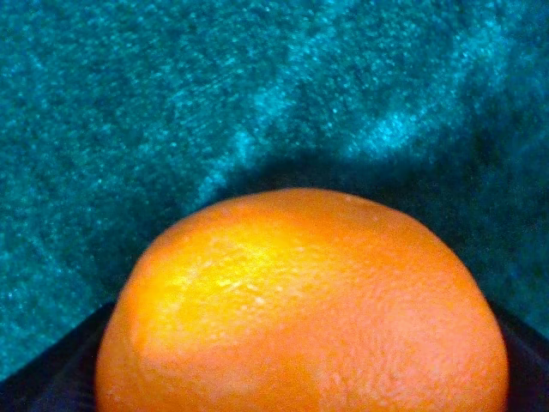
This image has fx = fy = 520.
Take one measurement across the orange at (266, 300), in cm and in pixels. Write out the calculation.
Real size ≈ 6.2 cm
Opposite edges: (117, 300), (485, 300)
Apparent size = 485 - 117 = 368 px
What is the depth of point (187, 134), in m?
0.111
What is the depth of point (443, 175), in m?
0.118
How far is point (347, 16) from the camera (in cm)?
10.3
